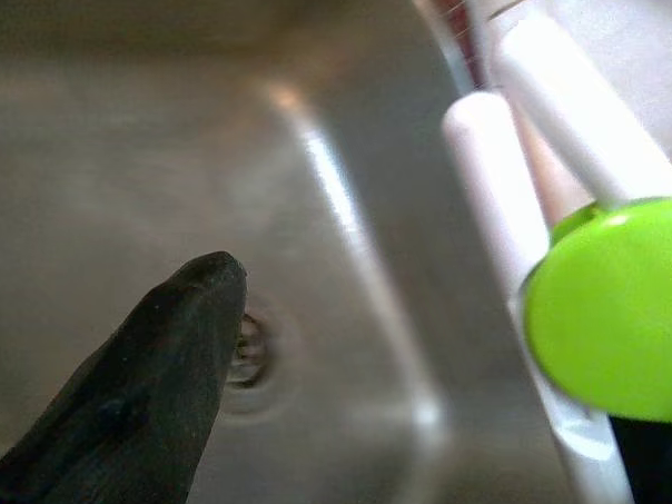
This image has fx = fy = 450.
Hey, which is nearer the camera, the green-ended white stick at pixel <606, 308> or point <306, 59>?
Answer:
The green-ended white stick at pixel <606, 308>.
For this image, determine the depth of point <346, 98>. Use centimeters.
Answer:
33.8 centimeters.
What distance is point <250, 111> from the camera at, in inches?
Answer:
13.3 inches.
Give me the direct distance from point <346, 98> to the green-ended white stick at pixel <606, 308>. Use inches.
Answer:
11.8 inches.
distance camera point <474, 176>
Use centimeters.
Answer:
9.5 centimeters.
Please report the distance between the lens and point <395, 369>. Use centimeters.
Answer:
39.8 centimeters.
